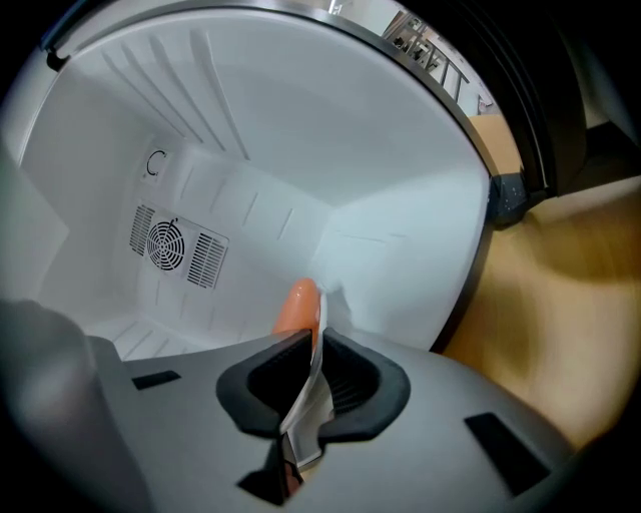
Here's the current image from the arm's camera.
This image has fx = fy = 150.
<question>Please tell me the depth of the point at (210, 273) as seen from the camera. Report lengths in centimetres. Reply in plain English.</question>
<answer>Along the camera's viewing axis, the point at (210, 273) is 21.6 centimetres out.</answer>
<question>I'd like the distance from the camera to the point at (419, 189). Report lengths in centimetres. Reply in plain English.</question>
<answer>In camera coordinates, the point at (419, 189) has a depth of 9.2 centimetres.</answer>
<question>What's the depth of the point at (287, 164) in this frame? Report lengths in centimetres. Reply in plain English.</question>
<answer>The camera sees the point at (287, 164) at a depth of 16.1 centimetres.</answer>
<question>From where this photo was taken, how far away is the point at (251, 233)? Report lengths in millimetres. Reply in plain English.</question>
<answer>From the viewpoint of this photo, the point at (251, 233) is 224 millimetres away.</answer>
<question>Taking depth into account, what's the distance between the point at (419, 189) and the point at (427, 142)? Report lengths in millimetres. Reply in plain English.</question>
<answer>Taking depth into account, the point at (419, 189) and the point at (427, 142) are 37 millimetres apart.</answer>
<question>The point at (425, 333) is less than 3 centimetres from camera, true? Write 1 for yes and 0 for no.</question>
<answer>0</answer>
